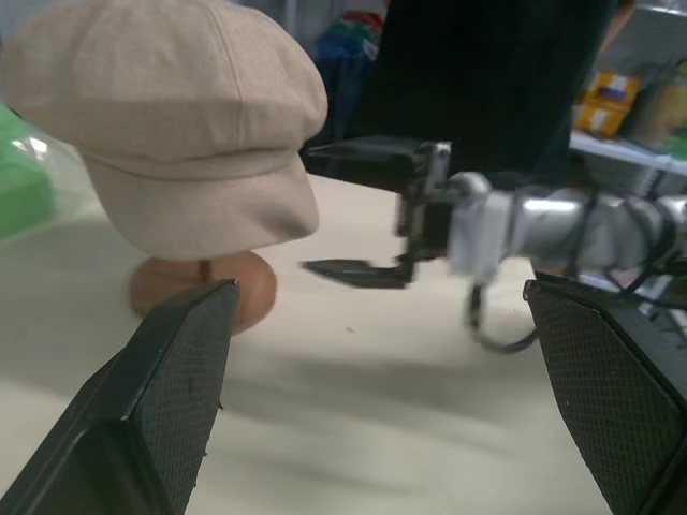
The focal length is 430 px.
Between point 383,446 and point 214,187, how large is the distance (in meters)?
0.22

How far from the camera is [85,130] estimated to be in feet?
0.74

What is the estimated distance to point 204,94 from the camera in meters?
0.22

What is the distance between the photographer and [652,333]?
69 mm

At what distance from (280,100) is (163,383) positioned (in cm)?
21.2

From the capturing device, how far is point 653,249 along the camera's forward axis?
0.29 m

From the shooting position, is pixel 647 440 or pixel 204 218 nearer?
pixel 647 440

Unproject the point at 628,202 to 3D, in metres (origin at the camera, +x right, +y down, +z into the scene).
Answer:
(0.195, -0.039, 0.286)

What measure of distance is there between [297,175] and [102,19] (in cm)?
14.3

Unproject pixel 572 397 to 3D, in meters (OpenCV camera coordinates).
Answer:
(0.044, 0.027, 0.081)

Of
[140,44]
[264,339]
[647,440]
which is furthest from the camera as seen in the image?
[264,339]

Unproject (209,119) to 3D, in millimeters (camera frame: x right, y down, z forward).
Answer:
(-72, -76, 228)

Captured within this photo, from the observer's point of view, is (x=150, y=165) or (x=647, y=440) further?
(x=150, y=165)

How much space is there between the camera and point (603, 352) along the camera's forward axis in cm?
7.2

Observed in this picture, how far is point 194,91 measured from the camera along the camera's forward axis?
219 mm

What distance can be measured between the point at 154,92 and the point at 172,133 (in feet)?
0.07

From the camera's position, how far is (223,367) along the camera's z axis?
9.1 cm

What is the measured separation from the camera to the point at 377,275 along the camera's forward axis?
28.3 centimetres

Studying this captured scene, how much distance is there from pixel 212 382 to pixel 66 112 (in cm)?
20.9

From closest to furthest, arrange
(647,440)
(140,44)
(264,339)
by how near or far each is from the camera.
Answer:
(647,440) → (140,44) → (264,339)

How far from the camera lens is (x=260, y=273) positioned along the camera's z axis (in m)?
0.45

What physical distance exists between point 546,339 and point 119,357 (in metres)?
0.08

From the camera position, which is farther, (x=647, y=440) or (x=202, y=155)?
(x=202, y=155)
